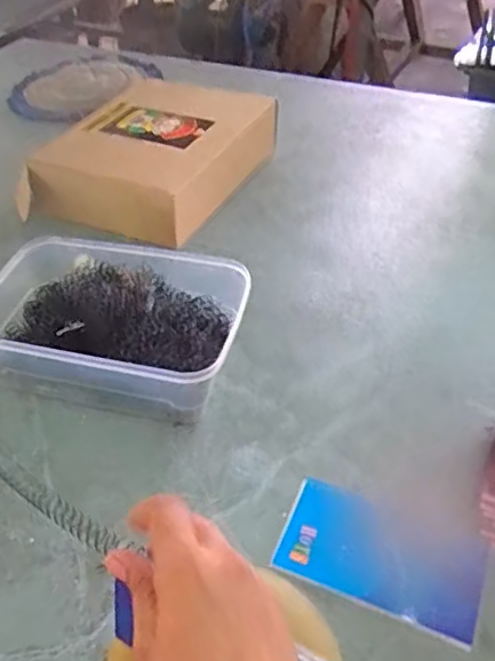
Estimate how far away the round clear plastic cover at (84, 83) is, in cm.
117.3
